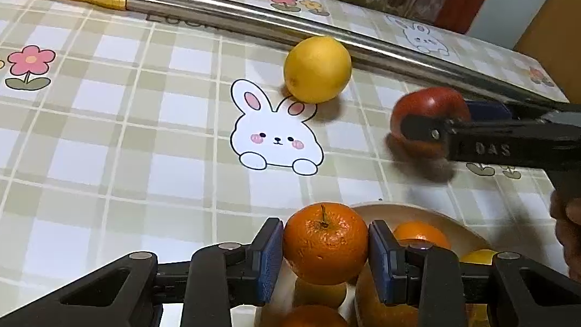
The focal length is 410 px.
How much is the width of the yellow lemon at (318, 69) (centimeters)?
6 centimeters
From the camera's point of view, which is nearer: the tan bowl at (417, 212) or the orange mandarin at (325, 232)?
The orange mandarin
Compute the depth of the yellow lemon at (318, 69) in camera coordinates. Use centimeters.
31 centimeters
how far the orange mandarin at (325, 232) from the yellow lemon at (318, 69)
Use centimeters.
19 centimeters
